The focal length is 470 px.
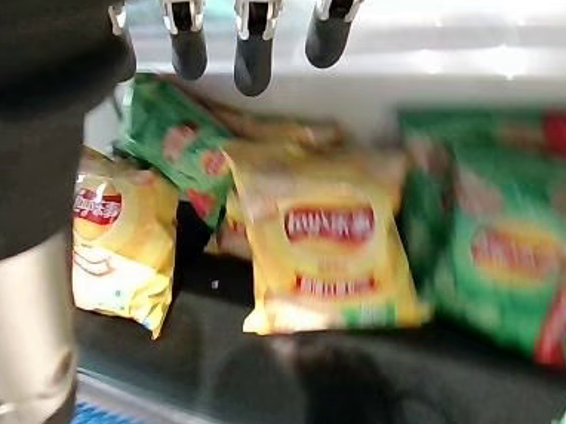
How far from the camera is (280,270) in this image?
42.2cm

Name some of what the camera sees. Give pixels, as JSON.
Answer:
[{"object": "smaller yellow bag", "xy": [122, 246]}]

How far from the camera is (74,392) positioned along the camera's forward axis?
84mm

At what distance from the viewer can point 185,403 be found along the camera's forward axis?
1.327ft

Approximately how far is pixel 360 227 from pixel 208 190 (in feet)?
0.553

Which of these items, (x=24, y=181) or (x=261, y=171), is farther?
(x=261, y=171)

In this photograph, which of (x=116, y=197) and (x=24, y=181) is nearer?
(x=24, y=181)

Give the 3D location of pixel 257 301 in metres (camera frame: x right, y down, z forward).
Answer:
(-0.024, 0.080, 0.428)

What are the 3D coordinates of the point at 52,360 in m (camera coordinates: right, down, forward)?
(-0.039, 0.026, 0.076)

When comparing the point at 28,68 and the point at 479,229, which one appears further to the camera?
the point at 479,229

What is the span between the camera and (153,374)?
42.5cm

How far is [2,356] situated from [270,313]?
366 millimetres

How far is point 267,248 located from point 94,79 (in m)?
0.369

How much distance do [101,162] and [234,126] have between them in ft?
0.501

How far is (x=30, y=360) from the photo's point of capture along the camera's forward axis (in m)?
0.072

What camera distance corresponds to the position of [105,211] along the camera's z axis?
47.1 cm

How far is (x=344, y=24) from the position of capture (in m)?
0.165

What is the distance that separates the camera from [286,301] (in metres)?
0.425
